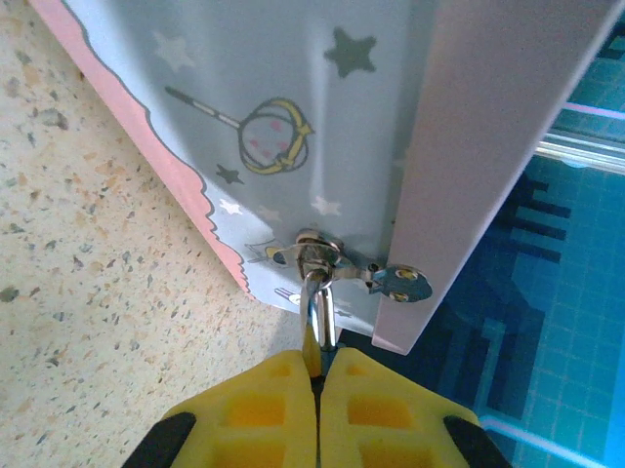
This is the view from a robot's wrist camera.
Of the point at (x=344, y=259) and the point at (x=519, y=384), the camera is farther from the point at (x=519, y=384).
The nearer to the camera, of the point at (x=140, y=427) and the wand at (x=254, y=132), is the wand at (x=254, y=132).
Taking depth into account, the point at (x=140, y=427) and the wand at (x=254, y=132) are 12.5 cm apart.
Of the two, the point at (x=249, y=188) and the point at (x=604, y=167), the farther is the point at (x=604, y=167).
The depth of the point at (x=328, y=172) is 6.9 cm.
